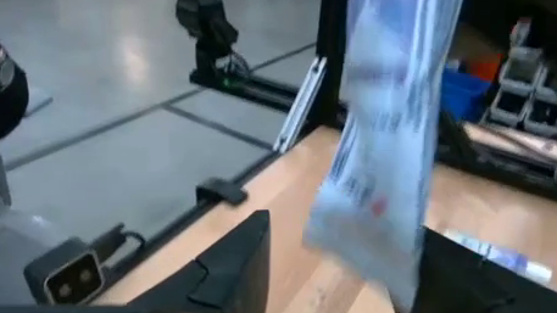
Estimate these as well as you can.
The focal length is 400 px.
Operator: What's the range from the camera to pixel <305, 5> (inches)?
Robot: 192.1 in
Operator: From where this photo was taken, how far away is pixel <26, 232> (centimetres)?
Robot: 68.7 cm
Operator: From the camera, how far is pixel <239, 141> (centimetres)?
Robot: 229.5 cm
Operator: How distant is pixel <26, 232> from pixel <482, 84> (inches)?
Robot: 86.9 in
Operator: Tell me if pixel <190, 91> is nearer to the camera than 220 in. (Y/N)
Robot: Y
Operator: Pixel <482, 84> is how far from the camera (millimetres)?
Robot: 2153 mm
